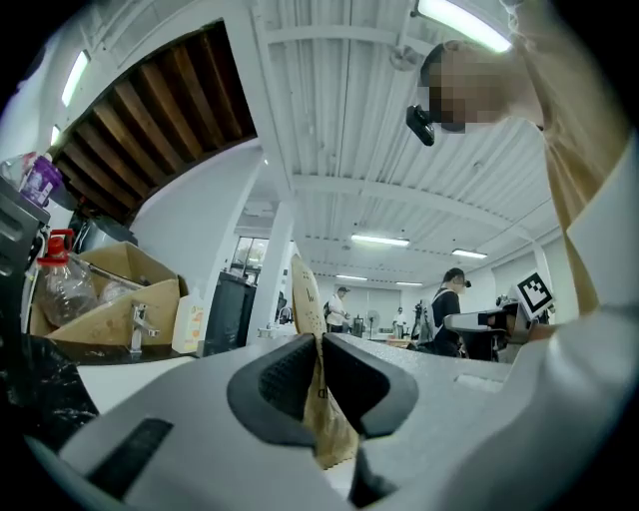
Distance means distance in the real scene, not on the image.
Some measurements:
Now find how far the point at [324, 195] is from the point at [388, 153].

120.7 centimeters.

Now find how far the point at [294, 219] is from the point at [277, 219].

28.2 centimeters.

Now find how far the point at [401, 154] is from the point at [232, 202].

201.0 centimeters.

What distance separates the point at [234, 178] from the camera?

133.0 centimeters.

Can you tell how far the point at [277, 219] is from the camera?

217.4 centimeters.

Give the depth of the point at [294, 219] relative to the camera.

233.2 centimeters.

